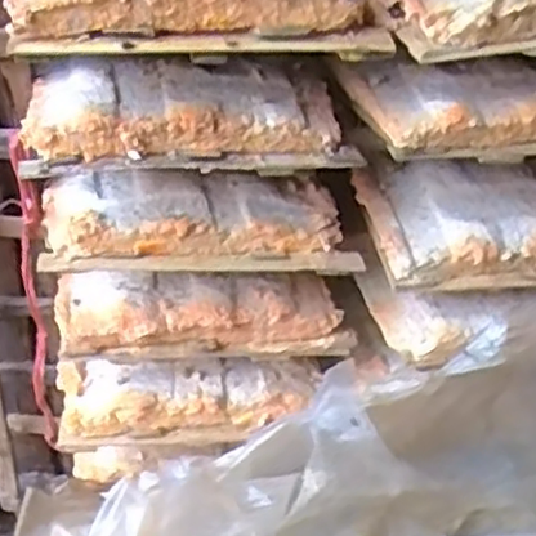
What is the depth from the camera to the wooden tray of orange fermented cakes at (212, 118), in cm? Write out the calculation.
Opposite edges: (20, 122), (336, 114)
Real size across the view ≈ 22.5 cm
Size in pixels = √((336 - 20)² + (122 - 114)²) = 316 px
Focal length ≈ 850 px
Distance from the camera = focal length · real size / size in pixels = 850 · 22.5 / 316 = 60.5 cm
